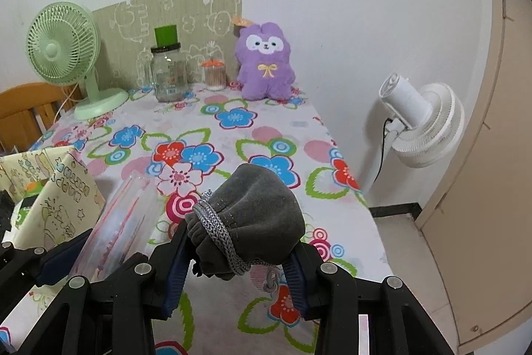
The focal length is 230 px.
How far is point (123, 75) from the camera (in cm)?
60.9
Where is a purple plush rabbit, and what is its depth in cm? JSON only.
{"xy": [262, 50], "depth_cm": 47.7}
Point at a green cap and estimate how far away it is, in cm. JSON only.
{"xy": [166, 35], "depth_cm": 42.8}
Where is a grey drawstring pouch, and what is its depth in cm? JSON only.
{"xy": [258, 211], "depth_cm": 9.8}
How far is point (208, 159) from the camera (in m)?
0.34
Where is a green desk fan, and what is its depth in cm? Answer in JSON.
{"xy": [63, 40], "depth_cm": 32.3}
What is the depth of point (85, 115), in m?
0.49
